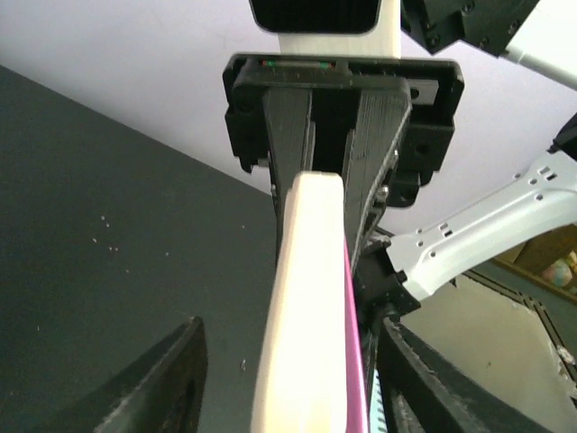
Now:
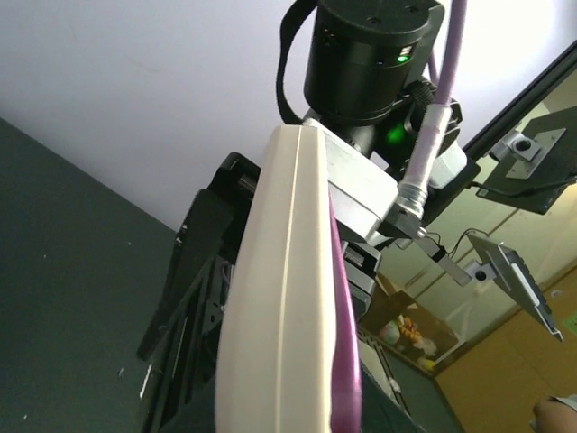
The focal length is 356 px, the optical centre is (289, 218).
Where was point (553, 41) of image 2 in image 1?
out of view
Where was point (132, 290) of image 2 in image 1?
[248, 278]
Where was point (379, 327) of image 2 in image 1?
[542, 268]
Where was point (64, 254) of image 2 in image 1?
[183, 250]
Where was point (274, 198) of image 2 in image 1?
moved
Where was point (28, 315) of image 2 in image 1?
[157, 315]
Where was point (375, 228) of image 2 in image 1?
moved
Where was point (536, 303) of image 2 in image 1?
out of view
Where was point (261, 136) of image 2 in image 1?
hidden
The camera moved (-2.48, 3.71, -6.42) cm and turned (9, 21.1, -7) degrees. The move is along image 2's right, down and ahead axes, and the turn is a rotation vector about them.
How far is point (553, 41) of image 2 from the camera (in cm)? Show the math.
Match in image 1: out of view, so can't triangulate
Depth ~ 65.9 cm
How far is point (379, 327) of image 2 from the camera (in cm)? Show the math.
Match in image 1: (542, 268)
Lens distortion: small
With the camera's turn undone = (542, 268) rotated by (-9, -21.1, 7) degrees = (376, 334)
Parallax in y = 334 - 327 = 7 px, too small to triangulate
Depth ~ 332.5 cm
